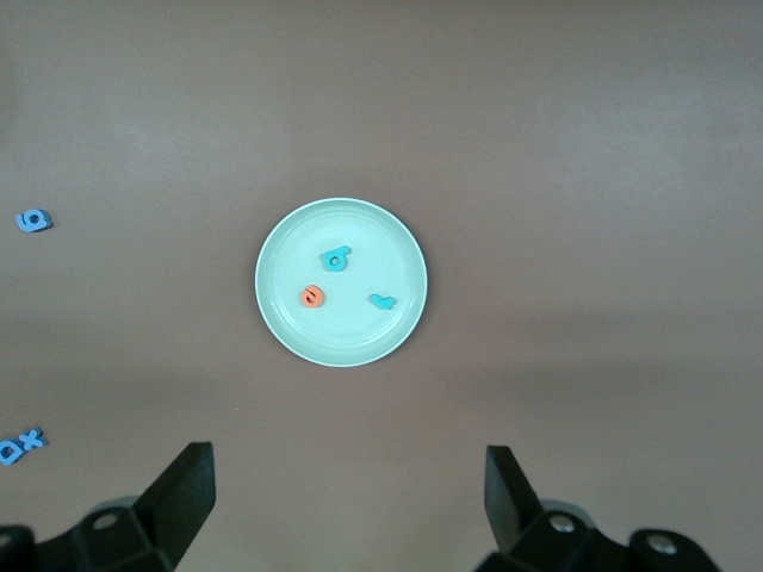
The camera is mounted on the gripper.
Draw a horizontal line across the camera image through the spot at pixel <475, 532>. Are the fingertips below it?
No.
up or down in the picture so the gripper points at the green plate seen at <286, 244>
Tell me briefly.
Up, toward the green plate seen at <286, 244>.
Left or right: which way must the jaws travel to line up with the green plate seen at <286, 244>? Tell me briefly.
Pretty sure it's left.
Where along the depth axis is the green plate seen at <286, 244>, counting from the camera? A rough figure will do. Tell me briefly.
541mm, roughly.
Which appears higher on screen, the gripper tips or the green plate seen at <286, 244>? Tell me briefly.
In the image, the green plate seen at <286, 244> appears higher than the gripper tips.
